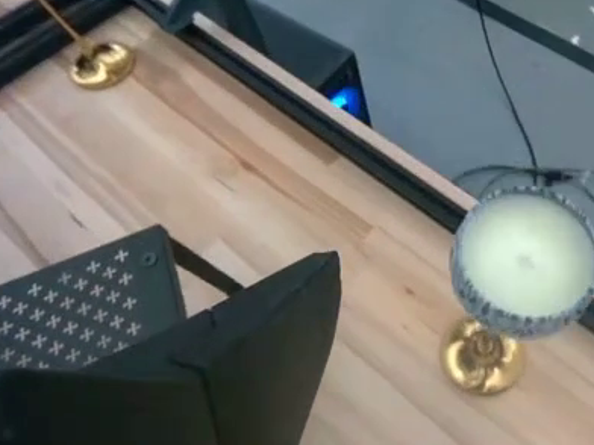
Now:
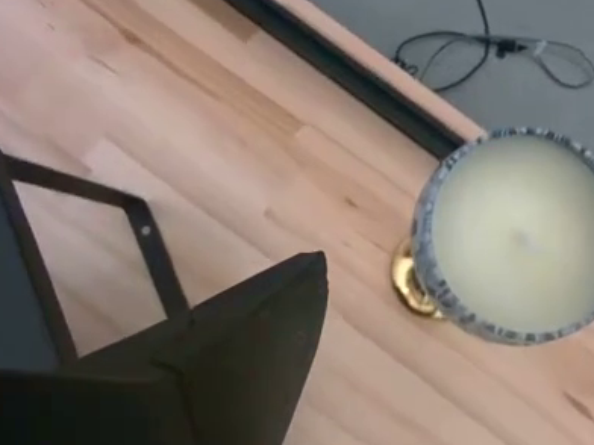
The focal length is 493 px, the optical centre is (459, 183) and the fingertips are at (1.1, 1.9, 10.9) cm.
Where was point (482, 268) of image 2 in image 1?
[497, 275]
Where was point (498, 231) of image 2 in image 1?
[509, 253]
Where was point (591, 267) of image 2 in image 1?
[576, 279]
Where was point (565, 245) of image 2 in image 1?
[558, 265]
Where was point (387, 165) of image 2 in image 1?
[440, 261]
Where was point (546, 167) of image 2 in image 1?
[544, 215]
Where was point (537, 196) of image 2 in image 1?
[537, 233]
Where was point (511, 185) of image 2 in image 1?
[518, 225]
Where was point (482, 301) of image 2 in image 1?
[496, 295]
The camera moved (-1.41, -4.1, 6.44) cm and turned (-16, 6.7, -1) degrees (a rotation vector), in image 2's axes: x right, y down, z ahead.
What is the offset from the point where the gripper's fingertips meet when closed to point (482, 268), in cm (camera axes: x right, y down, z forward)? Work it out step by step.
Same point in image 1: (497, 275)
Lens distortion: small
Without the rotation = (497, 275) rotated by (16, -6.7, 1) degrees = (438, 136)
Disparity in y = 136 - 268 = -132 px
Pixels from centre = 136 - 183 = -47 px
Depth = (focal length · move down - pixels from centre · move ahead) / disparity = (493 · (-4.1) - (-47) · 6.44) / (-132) = (-2021.3 - (-302.68)) / (-132) = -1718.62 / (-132) = 13.0 cm
Right of the camera = (x - centre x) · depth / focal length = (482 - 459) · 13.0 / 493 = 0.6 cm
Down from the camera = (y - centre y) · depth / focal length = (268 - 183) · 13.0 / 493 = 2.2 cm
From the fingertips = (right, down, depth) - fingertips = (0.6, 2.2, 13.0) - (1.1, 1.9, 10.9) = (-0.5, 0.3, 2.1) cm
Between the fingers? no
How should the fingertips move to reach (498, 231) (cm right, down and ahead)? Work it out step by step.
Same point in image 1: (509, 253)
Lens distortion: small
Without the rotation = (509, 253) rotated by (16, -6.7, 1) degrees = (451, 115)
Disparity in y = 115 - 231 = -116 px
Pixels from centre = 115 - 183 = -68 px
Depth = (focal length · move down - pixels from centre · move ahead) / disparity = (493 · (-4.1) - (-68) · 6.44) / (-116) = (-2021.3 - (-437.92)) / (-116) = -1583.38 / (-116) = 13.6 cm
Right of the camera = (x - centre x) · depth / focal length = (498 - 459) · 13.6 / 493 = 1.1 cm
Down from the camera = (y - centre y) · depth / focal length = (231 - 183) · 13.6 / 493 = 1.3 cm
From the fingertips = (right, down, depth) - fingertips = (1.1, 1.3, 13.6) - (1.1, 1.9, 10.9) = (0.0, -0.6, 2.7) cm
Between the fingers? no
